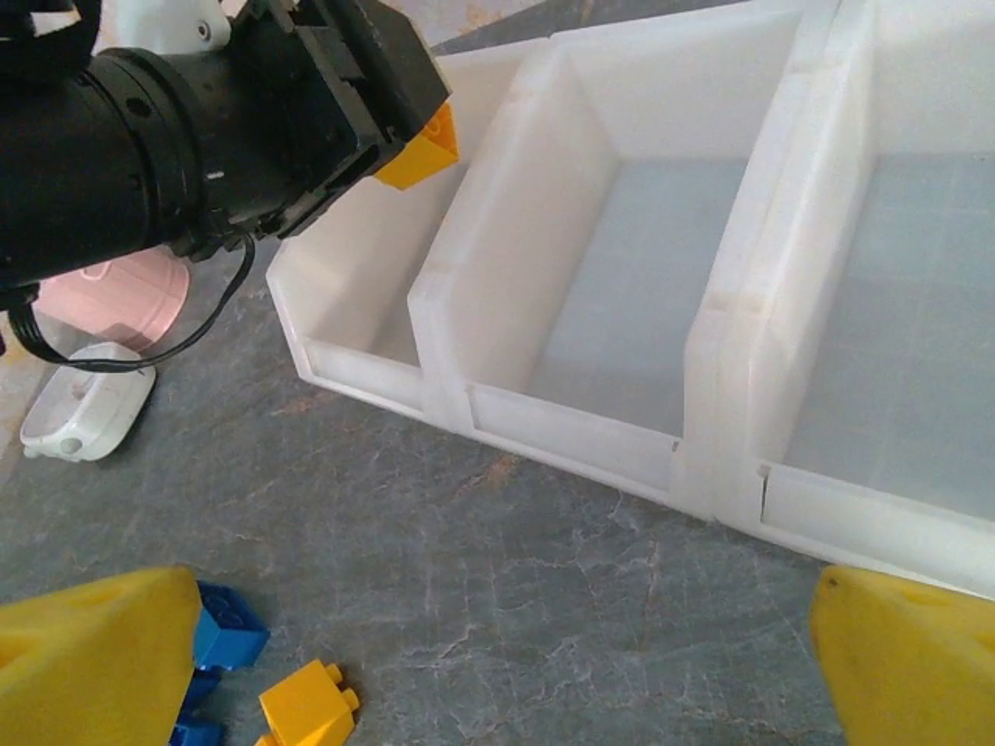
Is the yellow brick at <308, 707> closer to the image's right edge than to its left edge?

no

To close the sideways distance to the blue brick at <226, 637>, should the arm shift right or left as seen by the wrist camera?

left

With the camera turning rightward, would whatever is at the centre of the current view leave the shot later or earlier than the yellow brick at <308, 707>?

later

